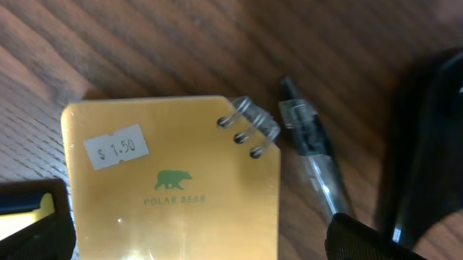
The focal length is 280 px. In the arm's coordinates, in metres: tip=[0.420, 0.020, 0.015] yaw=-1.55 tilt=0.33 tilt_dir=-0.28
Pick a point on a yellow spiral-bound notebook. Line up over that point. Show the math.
Yellow spiral-bound notebook: at (174, 185)
Going straight down, the gripper lands at: (193, 212)
Offset right in the image ≈ -0.008 m
Offset up in the image ≈ 0.011 m
Image right, in the arm's axes = (cos(yaw), sin(yaw)) = (cos(-1.55), sin(-1.55)) = (0.021, -1.000)
Image up, in the arm's axes = (-sin(yaw), cos(yaw)) = (1.000, 0.021)
Move = offset right * image right + offset up * image up = -0.008 * (0.021, -1.000) + 0.011 * (1.000, 0.021) = (0.011, 0.008) m
Target = tip + move = (0.420, 0.020) + (0.011, 0.008) = (0.431, 0.028) m
Distance to move = sqrt(0.011^2 + 0.008^2) = 0.014 m
Lined up already (within 0.02 m)? 0.014 < 0.02, so yes
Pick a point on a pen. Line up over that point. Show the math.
Pen: at (299, 113)
Going straight down, the gripper lands at: (193, 212)
Offset right in the image ≈ 0.042 m
Offset up in the image ≈ 0.038 m
Image right, in the arm's axes = (cos(yaw), sin(yaw)) = (cos(-1.55), sin(-1.55)) = (0.021, -1.000)
Image up, in the arm's axes = (-sin(yaw), cos(yaw)) = (1.000, 0.021)
Move = offset right * image right + offset up * image up = 0.042 * (0.021, -1.000) + 0.038 * (1.000, 0.021) = (0.039, -0.041) m
Target = tip + move = (0.420, 0.020) + (0.039, -0.041) = (0.459, -0.021) m
Distance to move = sqrt(0.039^2 + (-0.041)^2) = 0.057 m
Lined up already (within 0.02 m)? 0.057 >= 0.02, so no
